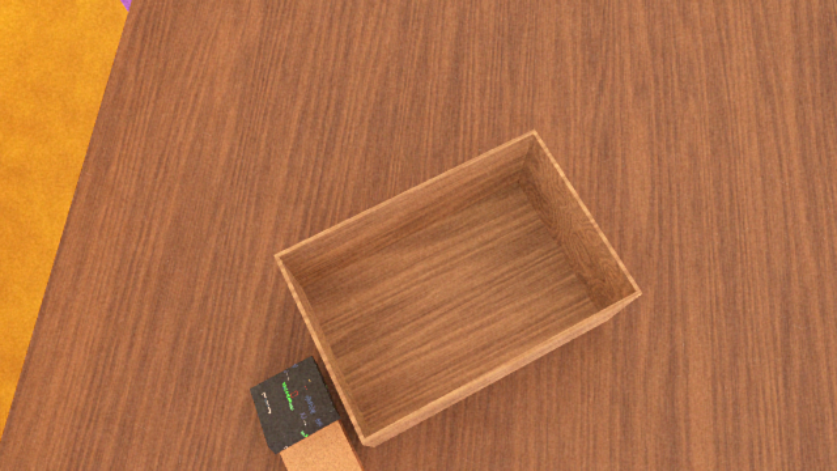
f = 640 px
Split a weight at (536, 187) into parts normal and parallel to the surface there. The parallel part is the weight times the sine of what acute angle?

90°

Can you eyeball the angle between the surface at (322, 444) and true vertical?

90°

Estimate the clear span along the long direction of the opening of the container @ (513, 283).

267 millimeters

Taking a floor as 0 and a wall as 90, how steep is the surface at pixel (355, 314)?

0°

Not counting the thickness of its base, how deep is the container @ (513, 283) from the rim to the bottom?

116 millimeters

